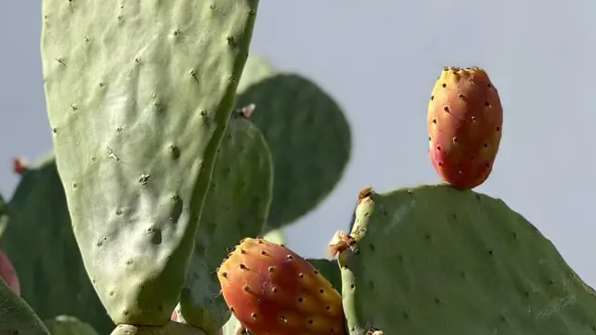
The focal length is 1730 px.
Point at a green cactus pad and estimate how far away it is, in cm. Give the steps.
Position in the image: (227, 219)
Edge pixels: (196, 326), (251, 123)
Apparent size = √((251 − 196)² + (326 − 123)²) = 210 px
Physical size ≈ 14.7 cm
Distance = focal length × physical size ÷ apparent size = 1730 × 14.7 ÷ 210 = 121.1 cm
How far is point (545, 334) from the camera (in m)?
1.025
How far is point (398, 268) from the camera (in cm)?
98.3
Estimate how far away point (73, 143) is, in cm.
108.4
